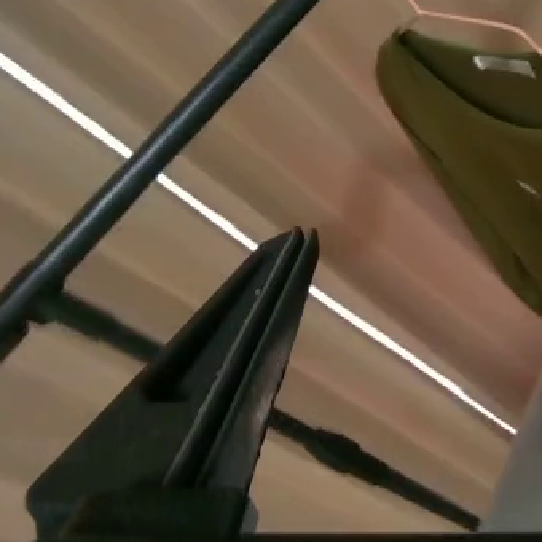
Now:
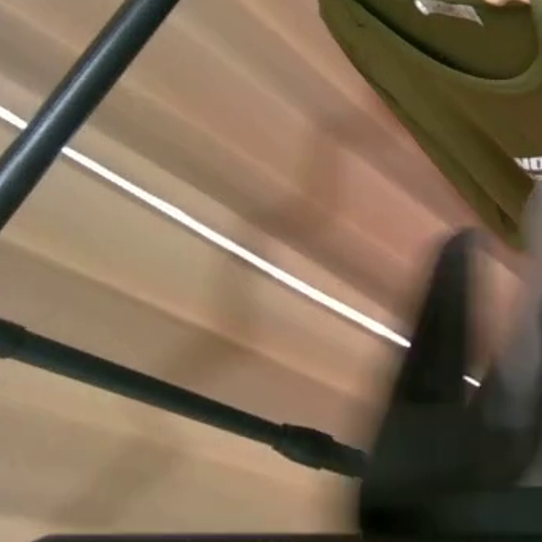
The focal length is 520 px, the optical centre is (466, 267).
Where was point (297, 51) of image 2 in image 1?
[352, 91]
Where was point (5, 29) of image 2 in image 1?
[110, 57]
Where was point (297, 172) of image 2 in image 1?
[340, 198]
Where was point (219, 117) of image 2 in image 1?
[277, 143]
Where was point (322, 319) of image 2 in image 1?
[348, 336]
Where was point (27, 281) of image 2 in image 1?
[93, 276]
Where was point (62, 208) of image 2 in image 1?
[133, 213]
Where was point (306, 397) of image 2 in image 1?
[324, 409]
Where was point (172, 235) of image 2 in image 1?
[224, 245]
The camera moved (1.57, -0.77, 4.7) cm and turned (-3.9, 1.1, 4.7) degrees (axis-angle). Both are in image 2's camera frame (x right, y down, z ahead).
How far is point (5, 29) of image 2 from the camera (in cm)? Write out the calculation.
Same point in image 1: (110, 57)
Lens distortion: too large to triangulate
Estimated depth: about 44.8 cm
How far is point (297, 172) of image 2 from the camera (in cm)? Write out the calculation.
Same point in image 1: (340, 198)
Lens distortion: small
With the camera's turn undone = (340, 198) rotated by (3.9, -1.1, -4.7) degrees = (321, 172)
Disparity in x = 321 - 297 = 24 px
Pixels from centre = 321 - 466 = -145 px
Depth = (focal length * move right - pixels from centre * move ahead) / disparity = (520 * 1.57 - (-145) * 4.7) / 24 = (816.4 - (-681.5)) / 24 = 1497.9 / 24 = 62.4 cm
